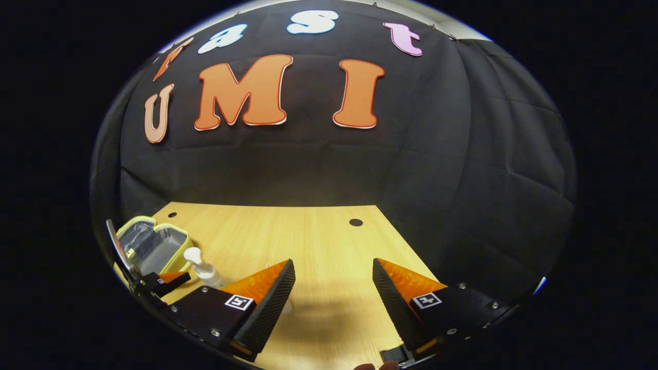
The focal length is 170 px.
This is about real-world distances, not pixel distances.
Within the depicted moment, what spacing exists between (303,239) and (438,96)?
0.849 m

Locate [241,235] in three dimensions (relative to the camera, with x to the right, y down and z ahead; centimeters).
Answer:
(-30.7, 17.7, 49.7)

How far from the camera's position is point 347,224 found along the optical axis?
0.604 meters

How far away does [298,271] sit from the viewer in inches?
14.93

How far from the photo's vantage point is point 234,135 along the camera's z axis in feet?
1.619

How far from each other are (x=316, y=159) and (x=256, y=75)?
1.410 ft

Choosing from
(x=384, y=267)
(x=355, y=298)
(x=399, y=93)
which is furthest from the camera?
(x=399, y=93)

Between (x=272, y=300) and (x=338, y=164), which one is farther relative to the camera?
(x=338, y=164)

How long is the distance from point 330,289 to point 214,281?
258mm

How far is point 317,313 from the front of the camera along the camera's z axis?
25.4 cm

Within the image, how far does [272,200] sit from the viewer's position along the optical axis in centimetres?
67.7

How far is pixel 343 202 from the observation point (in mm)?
738

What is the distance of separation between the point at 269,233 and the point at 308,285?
263 millimetres

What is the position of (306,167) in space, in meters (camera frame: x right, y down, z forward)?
(-0.091, -0.097, 0.618)

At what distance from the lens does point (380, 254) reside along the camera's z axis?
0.452 meters

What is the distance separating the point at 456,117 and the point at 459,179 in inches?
12.29

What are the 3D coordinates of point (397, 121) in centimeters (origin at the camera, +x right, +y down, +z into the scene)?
(26.6, -30.6, 56.0)

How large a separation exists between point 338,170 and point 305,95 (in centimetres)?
34.8

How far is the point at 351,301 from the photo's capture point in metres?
0.288

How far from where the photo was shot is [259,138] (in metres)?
0.522

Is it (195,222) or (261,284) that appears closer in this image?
(261,284)

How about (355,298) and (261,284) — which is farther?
(355,298)

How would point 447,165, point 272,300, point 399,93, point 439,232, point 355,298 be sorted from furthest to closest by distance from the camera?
point 439,232 → point 447,165 → point 399,93 → point 355,298 → point 272,300
